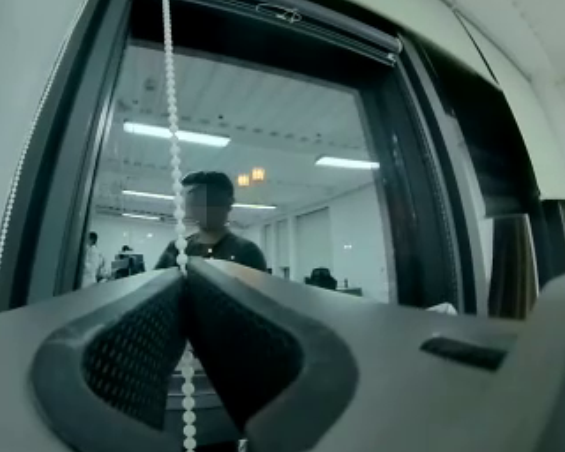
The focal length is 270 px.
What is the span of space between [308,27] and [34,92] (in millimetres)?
628

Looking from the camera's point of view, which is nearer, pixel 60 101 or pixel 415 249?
pixel 60 101

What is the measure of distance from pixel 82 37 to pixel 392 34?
898mm

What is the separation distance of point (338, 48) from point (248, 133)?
2.528 m

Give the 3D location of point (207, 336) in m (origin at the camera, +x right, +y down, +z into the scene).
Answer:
(-0.026, 0.044, 0.103)

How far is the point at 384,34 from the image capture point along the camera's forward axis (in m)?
0.695

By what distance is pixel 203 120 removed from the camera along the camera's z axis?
2.646 metres

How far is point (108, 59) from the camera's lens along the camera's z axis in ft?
0.957

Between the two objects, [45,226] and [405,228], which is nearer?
[45,226]

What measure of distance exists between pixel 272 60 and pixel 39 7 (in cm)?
58.9

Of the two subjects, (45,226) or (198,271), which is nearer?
(198,271)

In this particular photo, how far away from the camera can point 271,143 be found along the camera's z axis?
334.8 cm

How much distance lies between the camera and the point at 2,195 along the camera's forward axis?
0.171m

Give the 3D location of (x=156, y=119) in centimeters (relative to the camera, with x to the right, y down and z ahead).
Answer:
(-124.0, -105.4, 232.4)

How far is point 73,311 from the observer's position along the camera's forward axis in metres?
0.062

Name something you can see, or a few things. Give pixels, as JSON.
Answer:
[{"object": "black-framed window", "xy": [285, 166]}, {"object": "white bead chain", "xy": [172, 89]}]

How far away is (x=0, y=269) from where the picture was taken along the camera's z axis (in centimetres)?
18.2

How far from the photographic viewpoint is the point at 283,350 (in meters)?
0.076
